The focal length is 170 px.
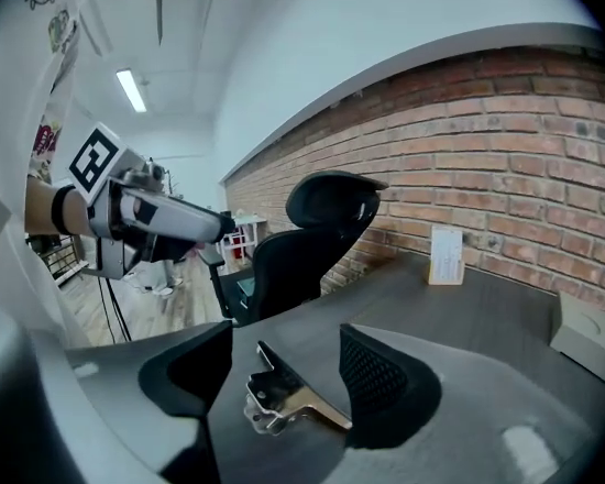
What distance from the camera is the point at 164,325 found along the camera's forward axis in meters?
1.027

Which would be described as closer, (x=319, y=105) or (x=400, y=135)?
(x=400, y=135)

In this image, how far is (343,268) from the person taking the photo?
912 mm

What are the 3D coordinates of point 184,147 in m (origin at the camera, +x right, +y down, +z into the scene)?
(-2.448, -2.026, 2.722)

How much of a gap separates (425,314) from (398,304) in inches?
2.20

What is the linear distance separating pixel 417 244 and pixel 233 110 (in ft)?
7.510

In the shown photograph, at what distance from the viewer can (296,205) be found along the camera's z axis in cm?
39.5

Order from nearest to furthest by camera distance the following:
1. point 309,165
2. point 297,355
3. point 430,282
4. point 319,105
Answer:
point 297,355 → point 430,282 → point 319,105 → point 309,165

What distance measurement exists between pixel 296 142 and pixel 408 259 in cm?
98.3

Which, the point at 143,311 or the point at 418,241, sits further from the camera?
the point at 143,311

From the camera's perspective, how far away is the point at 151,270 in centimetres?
194.8

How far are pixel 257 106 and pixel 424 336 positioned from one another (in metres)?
1.628

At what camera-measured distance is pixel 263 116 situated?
1057mm

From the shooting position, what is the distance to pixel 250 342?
227 mm

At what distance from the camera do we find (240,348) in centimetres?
21.5

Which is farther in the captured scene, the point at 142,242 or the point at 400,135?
the point at 400,135

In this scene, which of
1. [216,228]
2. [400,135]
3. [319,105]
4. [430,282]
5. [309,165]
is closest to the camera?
[216,228]

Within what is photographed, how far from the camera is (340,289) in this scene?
378mm

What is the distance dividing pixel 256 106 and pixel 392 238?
1.404m

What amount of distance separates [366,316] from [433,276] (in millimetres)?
228

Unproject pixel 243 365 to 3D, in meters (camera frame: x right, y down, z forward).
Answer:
(-0.077, 0.171, 0.186)

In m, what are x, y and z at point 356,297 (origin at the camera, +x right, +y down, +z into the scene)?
(0.119, 0.119, 0.344)

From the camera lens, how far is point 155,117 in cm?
220.2
